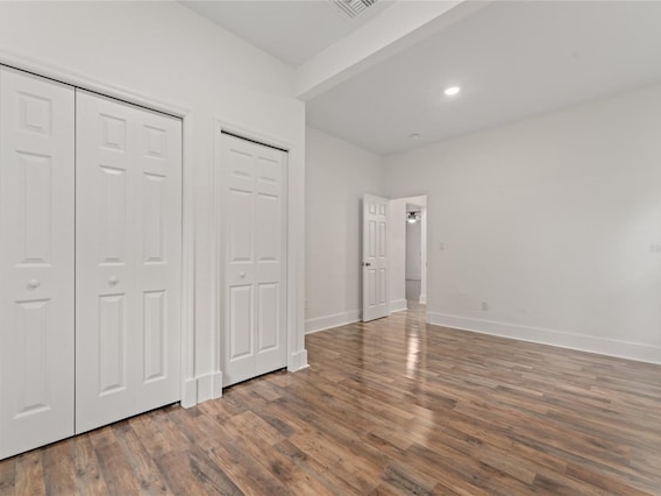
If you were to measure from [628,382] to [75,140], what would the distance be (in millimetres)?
4876

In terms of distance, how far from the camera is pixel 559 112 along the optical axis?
4.00 m

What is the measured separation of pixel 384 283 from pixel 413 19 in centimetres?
417

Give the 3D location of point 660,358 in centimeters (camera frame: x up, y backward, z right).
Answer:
(-118, -338, 352)

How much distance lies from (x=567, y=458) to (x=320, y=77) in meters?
3.32

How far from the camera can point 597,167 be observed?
3.78 metres

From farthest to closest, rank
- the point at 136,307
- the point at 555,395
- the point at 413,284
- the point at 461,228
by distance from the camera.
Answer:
the point at 413,284, the point at 461,228, the point at 555,395, the point at 136,307

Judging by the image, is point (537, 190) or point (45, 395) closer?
point (45, 395)

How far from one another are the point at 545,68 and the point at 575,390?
9.91 ft

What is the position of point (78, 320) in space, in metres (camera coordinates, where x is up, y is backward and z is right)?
(-0.46, -1.84, -1.60)

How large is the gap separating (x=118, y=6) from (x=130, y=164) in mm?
1035

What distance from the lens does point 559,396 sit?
2584mm

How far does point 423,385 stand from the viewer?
8.90 feet

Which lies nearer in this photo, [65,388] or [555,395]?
[65,388]

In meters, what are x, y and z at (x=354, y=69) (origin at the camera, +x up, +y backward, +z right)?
(1.54, -2.61, 0.20)

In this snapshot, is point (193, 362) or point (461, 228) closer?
point (193, 362)

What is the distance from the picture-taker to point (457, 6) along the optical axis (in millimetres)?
1898

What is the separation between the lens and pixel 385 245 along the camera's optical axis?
224 inches

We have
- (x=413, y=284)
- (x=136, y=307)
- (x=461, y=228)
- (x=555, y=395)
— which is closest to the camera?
(x=136, y=307)

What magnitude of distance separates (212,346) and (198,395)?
37cm

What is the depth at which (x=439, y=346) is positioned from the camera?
3876 millimetres

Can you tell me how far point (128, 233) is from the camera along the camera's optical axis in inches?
80.2

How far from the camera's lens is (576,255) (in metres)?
3.92
